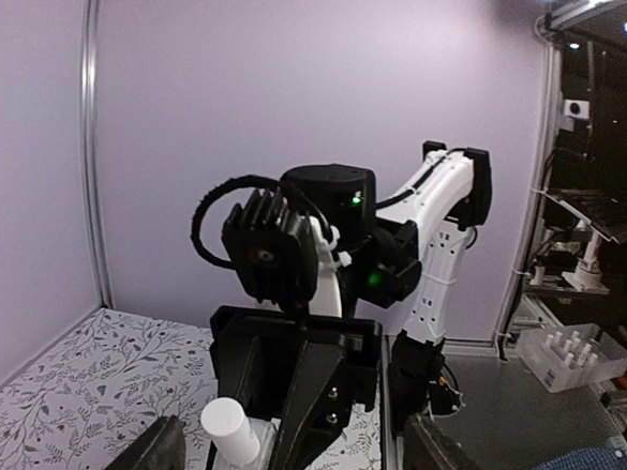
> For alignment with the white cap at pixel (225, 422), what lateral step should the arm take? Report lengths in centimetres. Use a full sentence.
The side-to-side move that centers the gripper on the white cap at pixel (225, 422) is 2.4 centimetres to the left.
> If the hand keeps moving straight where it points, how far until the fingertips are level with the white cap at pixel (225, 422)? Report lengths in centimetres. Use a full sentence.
Along the gripper's pointing direction, the white cap at pixel (225, 422) lies ahead of the fingertips by 1.7 centimetres.
